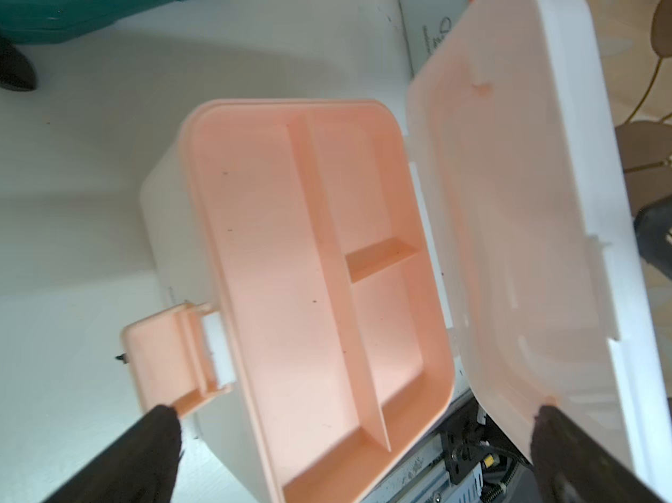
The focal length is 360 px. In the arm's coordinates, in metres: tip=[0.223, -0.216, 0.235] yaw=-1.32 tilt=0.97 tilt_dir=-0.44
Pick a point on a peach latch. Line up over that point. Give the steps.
Peach latch: at (173, 351)
Where the gripper would land: (210, 374)
Error right in the image ≈ -0.015 m
Error up in the image ≈ 0.010 m
Image right, in the arm's axes = (cos(yaw), sin(yaw)) = (cos(-1.32), sin(-1.32)) = (0.248, -0.969)
Image up, in the arm's axes = (-sin(yaw), cos(yaw)) = (0.969, 0.248)
Move = error right · image right + error up · image up = -0.015 · (0.248, -0.969) + 0.010 · (0.969, 0.248) = (0.006, 0.017) m
Goal = tip + move = (0.223, -0.216) + (0.006, 0.017) = (0.229, -0.199) m
Distance to move = √(0.006² + 0.017²) = 0.018 m
Lined up before the move (within 0.02 m)? 0.018 < 0.02, so yes
